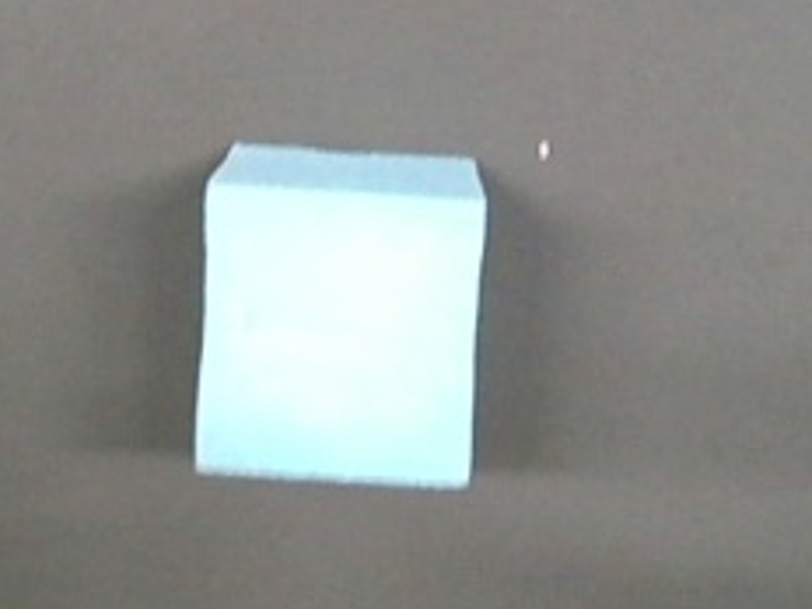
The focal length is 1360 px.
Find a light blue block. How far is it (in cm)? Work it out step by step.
Location: (341, 257)
Endpoints: (207, 308), (473, 323)
Apparent size = √((473 - 207)² + (323 - 308)²) = 266 px
True size ≈ 5.5 cm
Depth = focal length × true size / apparent size = 1360 × 5.5 / 266 = 28.1 cm
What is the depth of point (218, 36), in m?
0.330
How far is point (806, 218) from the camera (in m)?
0.336
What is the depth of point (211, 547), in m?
0.353
